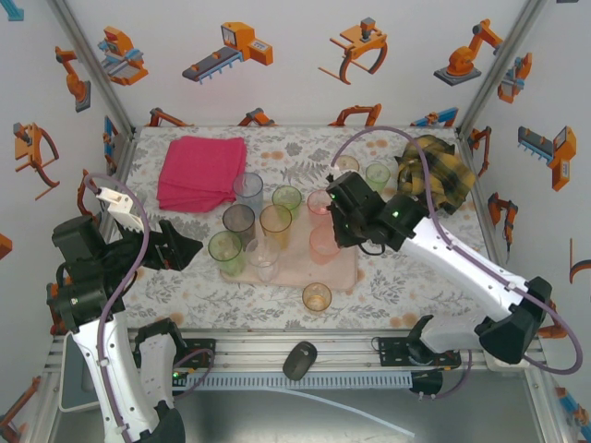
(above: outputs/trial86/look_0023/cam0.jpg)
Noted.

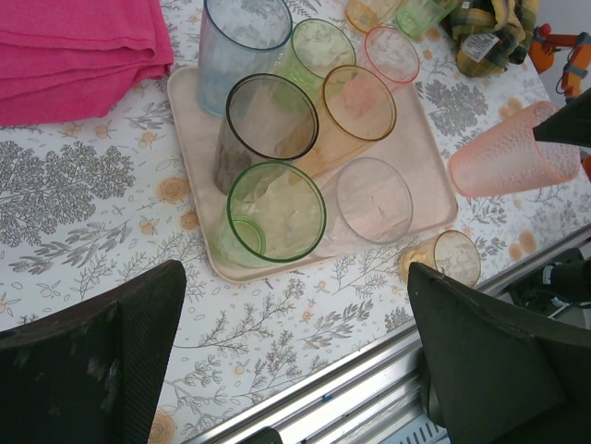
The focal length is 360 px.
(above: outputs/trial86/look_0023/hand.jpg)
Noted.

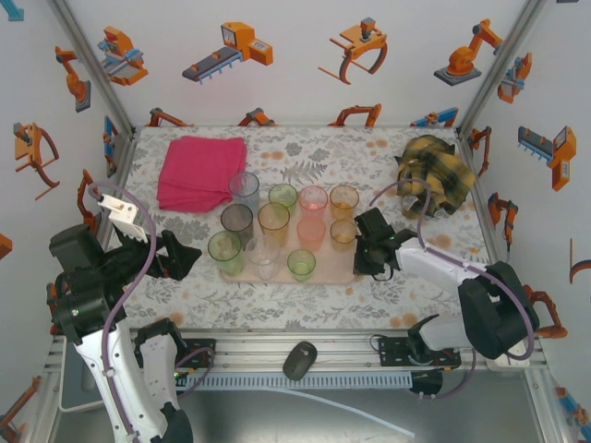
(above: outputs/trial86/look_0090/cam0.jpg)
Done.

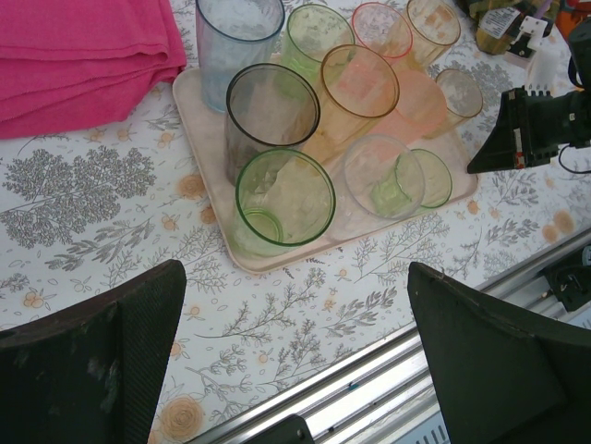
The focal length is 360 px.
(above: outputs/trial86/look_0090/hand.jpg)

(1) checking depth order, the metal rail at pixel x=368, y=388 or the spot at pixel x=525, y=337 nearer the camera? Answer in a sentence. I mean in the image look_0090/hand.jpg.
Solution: Of the metal rail at pixel x=368, y=388 and the spot at pixel x=525, y=337, the one in front from the camera's view is the spot at pixel x=525, y=337.
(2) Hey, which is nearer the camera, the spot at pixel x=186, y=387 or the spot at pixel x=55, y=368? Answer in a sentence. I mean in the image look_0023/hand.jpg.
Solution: Checking the spot at pixel x=186, y=387 against the spot at pixel x=55, y=368, the one with less depth is the spot at pixel x=55, y=368.
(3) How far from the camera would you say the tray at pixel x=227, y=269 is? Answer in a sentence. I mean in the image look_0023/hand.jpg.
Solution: The scene depth at the tray at pixel x=227, y=269 is 15.7 inches.
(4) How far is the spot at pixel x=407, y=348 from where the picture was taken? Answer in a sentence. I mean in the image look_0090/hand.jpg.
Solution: Seen from the camera, the spot at pixel x=407, y=348 lies at a depth of 17.3 inches.
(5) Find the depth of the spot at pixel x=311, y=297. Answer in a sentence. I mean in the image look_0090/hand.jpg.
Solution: Measured from the camera, the spot at pixel x=311, y=297 is 16.6 inches away.
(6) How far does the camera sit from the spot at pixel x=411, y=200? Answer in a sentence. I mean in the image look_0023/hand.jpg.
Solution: Looking through the camera, the spot at pixel x=411, y=200 is about 13.4 inches away.
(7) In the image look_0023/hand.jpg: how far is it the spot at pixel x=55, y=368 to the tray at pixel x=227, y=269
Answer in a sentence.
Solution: The distance separating the spot at pixel x=55, y=368 and the tray at pixel x=227, y=269 is roughly 13.1 inches.
